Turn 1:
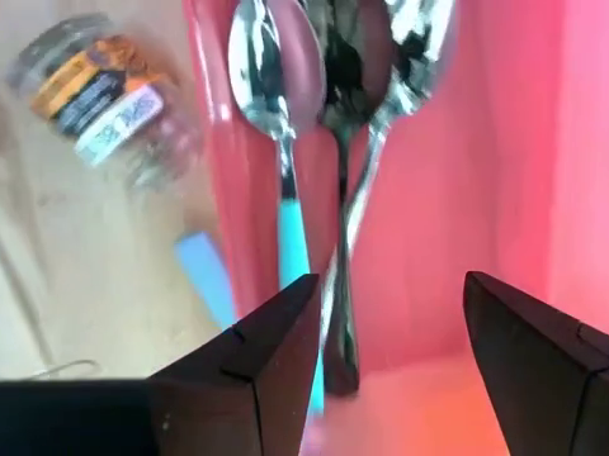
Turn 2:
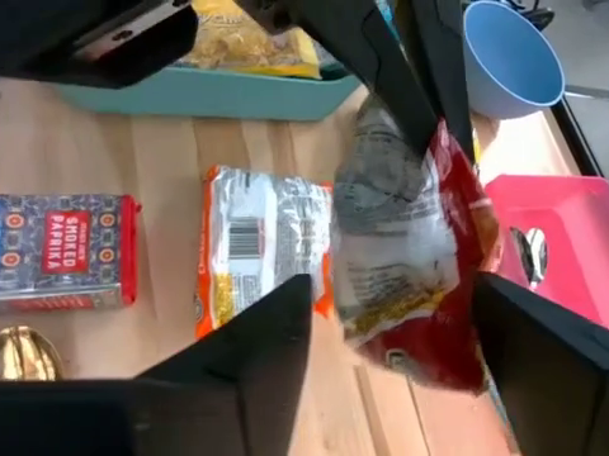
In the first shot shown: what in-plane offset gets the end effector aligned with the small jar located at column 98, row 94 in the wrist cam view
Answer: left: 9.5 cm, then up: 4.9 cm
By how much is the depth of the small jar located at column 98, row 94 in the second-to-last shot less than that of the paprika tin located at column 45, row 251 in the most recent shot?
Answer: 9.6 cm
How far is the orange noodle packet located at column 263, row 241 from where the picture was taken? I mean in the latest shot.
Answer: around 29.3 cm
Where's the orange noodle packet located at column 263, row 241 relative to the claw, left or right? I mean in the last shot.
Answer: left
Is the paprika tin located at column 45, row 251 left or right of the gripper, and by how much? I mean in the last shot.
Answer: left: 18.8 cm
